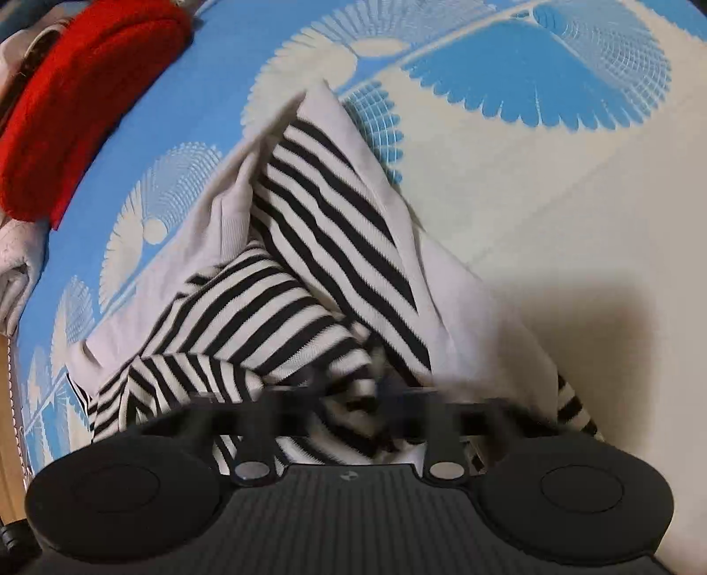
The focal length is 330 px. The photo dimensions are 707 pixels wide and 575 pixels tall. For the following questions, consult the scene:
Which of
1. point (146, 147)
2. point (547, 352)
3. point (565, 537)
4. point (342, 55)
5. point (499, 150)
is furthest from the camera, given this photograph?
point (146, 147)

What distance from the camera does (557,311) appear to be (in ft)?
0.479

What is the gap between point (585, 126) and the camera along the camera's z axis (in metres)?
0.150

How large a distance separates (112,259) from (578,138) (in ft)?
1.655

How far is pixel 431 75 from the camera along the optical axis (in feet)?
0.661

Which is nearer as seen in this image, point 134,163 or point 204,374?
point 204,374

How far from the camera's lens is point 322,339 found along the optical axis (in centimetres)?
14.7

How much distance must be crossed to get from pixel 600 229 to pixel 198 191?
0.332m

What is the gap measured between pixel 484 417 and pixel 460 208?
0.425 feet

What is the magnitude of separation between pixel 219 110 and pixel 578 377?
406 millimetres

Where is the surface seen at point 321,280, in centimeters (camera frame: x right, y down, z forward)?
(-1.8, -1.1, 18.7)

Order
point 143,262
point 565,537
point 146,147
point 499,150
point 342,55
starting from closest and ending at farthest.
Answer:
point 565,537, point 499,150, point 342,55, point 143,262, point 146,147

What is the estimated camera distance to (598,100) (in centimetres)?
14.6

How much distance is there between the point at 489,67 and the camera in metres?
0.183

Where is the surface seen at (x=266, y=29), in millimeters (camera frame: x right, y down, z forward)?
(-115, -360, 320)

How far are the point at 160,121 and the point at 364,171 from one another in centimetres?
41.1

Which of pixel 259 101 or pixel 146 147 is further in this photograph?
pixel 146 147

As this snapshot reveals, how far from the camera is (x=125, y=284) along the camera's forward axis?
0.322m

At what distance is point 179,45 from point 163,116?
215 mm

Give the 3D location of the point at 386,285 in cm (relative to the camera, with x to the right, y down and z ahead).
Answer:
(1.8, -0.7, 17.1)

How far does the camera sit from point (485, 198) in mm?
172

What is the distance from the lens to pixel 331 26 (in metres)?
0.264

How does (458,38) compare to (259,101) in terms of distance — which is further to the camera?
(259,101)
